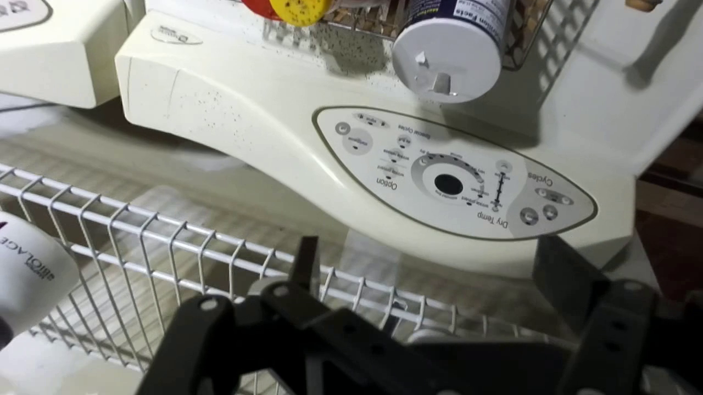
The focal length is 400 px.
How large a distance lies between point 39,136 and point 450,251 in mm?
815

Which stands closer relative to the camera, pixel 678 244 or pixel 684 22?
pixel 684 22

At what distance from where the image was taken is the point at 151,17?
20.10 inches

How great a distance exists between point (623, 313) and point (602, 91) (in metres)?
0.447

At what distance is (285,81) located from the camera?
500 millimetres

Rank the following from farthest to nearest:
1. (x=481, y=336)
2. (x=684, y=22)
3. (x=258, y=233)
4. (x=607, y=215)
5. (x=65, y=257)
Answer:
(x=258, y=233), (x=607, y=215), (x=684, y=22), (x=65, y=257), (x=481, y=336)

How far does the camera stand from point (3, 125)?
79.0cm

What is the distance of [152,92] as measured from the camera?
0.512 meters

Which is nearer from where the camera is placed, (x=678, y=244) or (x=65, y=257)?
(x=65, y=257)

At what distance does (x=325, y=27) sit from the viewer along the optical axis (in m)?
0.484

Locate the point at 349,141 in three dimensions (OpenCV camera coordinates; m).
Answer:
(-0.006, -0.070, 0.476)

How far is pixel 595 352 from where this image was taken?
0.268ft

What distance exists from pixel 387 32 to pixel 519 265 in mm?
294

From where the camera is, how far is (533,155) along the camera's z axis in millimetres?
500

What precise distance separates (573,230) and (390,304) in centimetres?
28.1

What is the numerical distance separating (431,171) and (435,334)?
223 mm

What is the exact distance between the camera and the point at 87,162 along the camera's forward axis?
771mm

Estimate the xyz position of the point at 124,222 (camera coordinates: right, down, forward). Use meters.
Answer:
(-0.182, 0.018, 0.318)

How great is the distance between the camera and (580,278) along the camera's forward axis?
0.129m

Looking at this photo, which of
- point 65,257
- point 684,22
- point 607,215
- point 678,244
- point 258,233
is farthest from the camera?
point 678,244

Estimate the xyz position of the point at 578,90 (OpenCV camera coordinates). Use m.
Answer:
(0.257, -0.126, 0.462)

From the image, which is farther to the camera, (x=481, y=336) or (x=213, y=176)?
(x=213, y=176)

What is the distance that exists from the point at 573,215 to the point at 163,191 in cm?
68.1
